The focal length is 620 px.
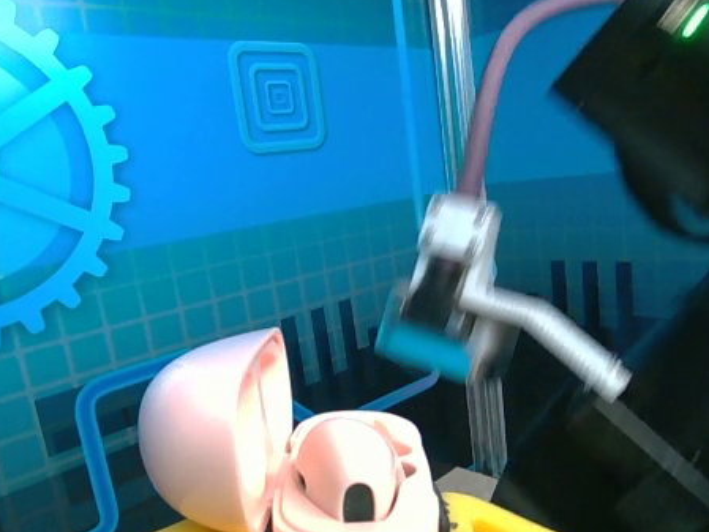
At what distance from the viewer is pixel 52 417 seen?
20.60 inches

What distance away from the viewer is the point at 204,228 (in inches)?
24.52

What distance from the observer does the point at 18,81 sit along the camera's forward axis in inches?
20.05

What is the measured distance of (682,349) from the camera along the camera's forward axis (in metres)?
0.16

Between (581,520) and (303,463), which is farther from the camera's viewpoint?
(581,520)

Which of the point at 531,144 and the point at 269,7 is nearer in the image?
the point at 269,7

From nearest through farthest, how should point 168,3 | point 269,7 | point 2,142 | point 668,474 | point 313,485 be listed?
point 313,485, point 668,474, point 2,142, point 168,3, point 269,7

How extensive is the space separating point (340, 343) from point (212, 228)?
0.710ft

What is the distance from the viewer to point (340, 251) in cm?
74.3

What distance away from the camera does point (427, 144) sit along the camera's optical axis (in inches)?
33.07

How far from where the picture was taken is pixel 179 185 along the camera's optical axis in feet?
1.98

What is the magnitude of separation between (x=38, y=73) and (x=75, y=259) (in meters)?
0.16

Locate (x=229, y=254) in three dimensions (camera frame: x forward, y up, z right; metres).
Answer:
(0.642, 0.011, -0.130)

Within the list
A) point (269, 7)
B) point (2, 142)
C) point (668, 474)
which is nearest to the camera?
point (668, 474)

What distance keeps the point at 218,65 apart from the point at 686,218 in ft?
1.81

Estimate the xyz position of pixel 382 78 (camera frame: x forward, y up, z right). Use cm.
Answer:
(78.5, 23.4, 3.5)

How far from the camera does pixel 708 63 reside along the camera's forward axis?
0.472 feet

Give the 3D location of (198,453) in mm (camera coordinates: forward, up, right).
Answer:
(73, -23, -19)

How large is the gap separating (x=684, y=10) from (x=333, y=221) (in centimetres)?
60.1

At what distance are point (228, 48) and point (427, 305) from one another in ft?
1.75

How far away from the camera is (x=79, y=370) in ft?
1.77

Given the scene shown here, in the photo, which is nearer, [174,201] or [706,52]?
[706,52]

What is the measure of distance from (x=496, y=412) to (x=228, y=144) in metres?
0.55
